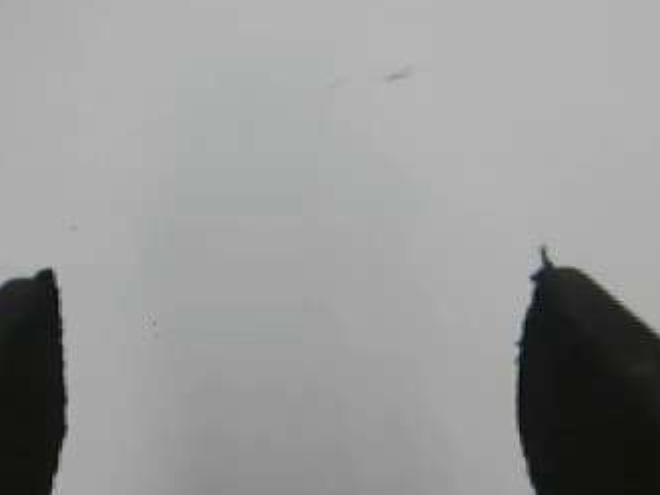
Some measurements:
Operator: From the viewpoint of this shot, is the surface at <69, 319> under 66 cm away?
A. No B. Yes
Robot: B.
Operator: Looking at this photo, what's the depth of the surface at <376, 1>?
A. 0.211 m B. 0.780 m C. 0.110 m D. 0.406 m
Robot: D.
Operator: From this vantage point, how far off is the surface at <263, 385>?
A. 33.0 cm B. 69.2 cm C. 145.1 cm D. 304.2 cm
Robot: A.
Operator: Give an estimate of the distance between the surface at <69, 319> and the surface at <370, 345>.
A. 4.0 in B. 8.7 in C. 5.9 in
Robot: A.
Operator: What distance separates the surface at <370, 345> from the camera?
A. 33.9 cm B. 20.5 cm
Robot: A.
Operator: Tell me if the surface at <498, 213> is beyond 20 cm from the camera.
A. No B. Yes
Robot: B.
